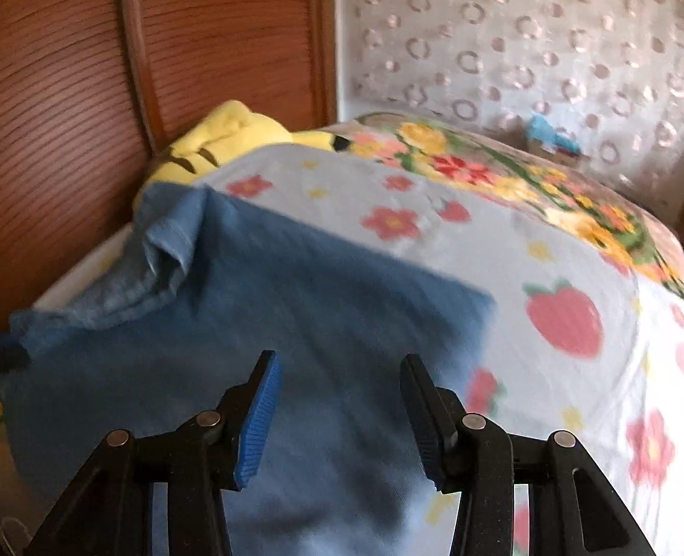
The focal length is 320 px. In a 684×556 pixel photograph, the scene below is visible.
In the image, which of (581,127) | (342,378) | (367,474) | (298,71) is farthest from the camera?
(581,127)

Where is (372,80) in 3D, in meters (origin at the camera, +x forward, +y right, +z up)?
(1.765, 0.201, 1.279)

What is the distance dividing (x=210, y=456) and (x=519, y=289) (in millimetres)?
234

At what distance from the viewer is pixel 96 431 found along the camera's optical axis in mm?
118

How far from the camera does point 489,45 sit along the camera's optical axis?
48.98 inches

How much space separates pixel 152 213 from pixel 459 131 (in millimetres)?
1231

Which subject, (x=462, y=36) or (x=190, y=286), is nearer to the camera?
(x=190, y=286)

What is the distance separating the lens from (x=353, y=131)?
3.345 ft

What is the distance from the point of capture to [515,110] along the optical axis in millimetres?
1418

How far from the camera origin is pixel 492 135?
1.595 metres

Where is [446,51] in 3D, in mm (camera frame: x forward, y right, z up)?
(1402, 599, 1291)

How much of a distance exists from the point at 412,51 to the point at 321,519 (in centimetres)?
205.5

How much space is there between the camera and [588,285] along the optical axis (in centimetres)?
21.7

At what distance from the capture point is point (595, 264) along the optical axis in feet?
0.766

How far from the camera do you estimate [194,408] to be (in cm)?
13.5

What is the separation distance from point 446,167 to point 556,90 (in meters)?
1.085

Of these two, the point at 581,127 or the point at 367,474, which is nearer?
the point at 367,474

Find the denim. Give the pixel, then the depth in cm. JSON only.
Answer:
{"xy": [244, 322], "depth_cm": 16.0}
